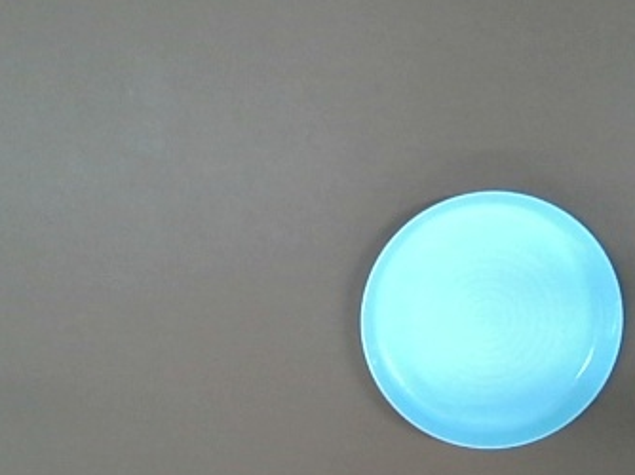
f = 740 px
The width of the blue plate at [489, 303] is 7.2 inches.
